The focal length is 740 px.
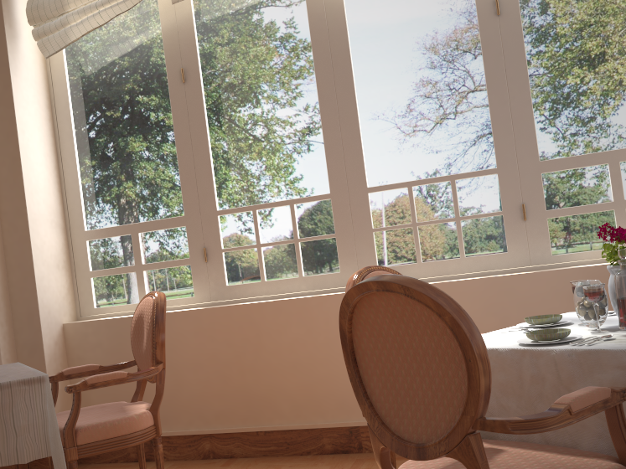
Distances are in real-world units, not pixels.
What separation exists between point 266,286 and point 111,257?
0.96 m

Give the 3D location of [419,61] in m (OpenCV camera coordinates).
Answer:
(0.53, -0.86, 3.77)

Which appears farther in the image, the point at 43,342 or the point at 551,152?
the point at 43,342

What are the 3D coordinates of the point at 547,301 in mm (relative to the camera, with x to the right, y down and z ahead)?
(1071, 306, 3460)

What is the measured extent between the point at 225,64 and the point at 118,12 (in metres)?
0.63

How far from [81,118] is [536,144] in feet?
8.21

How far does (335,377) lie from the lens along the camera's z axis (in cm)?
371

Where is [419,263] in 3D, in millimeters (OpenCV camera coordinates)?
(531, 146, 3757)

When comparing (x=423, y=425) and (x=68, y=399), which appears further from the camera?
(x=68, y=399)

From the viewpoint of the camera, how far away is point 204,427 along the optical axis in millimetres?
3892

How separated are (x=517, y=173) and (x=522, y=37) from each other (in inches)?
25.6

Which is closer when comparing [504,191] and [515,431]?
[515,431]

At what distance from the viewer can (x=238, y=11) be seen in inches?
158

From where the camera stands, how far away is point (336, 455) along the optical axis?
145 inches

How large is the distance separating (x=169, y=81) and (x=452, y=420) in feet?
9.93

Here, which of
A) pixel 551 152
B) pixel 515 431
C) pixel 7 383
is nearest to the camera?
pixel 515 431

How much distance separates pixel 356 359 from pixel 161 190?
261 centimetres

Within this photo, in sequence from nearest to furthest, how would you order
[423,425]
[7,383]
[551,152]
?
[423,425], [7,383], [551,152]

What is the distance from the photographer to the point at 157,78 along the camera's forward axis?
4137 mm

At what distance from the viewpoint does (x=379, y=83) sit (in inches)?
150

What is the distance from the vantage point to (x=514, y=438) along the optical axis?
2.04m

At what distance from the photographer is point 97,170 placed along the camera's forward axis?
424 centimetres

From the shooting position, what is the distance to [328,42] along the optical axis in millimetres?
3878
